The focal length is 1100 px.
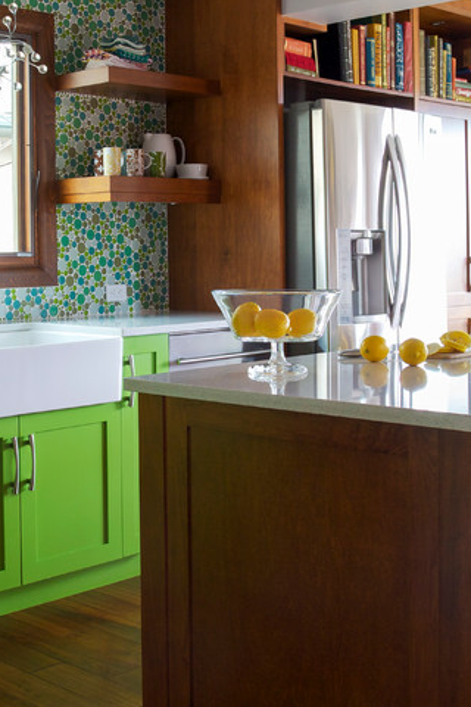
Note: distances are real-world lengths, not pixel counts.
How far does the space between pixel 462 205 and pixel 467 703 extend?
11.9ft

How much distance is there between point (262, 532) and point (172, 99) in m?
2.94

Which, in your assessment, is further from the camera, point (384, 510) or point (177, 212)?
point (177, 212)

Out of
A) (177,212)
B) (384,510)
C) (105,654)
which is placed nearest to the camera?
(384,510)

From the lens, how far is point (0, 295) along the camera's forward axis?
427 cm

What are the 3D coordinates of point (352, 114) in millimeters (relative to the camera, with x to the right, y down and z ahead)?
(480, -981, 4469)

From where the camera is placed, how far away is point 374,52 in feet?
15.9

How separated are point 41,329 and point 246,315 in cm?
207

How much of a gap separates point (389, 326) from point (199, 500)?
250cm

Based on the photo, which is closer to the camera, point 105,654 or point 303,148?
point 105,654

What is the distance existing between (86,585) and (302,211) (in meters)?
1.70

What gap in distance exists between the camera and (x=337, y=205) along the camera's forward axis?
446cm

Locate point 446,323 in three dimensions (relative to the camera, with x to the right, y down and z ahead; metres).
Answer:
(0.97, -0.15, 5.18)

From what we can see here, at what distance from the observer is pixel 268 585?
90.1 inches

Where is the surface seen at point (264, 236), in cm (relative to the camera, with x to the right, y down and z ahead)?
(12, -49, 456)

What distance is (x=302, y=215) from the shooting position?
449 centimetres

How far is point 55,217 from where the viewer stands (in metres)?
4.47

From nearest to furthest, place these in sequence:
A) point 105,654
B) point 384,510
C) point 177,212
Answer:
point 384,510, point 105,654, point 177,212

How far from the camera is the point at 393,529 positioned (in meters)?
2.08

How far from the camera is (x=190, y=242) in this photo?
16.0ft

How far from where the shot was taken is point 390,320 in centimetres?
475

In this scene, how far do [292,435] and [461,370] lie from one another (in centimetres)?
59
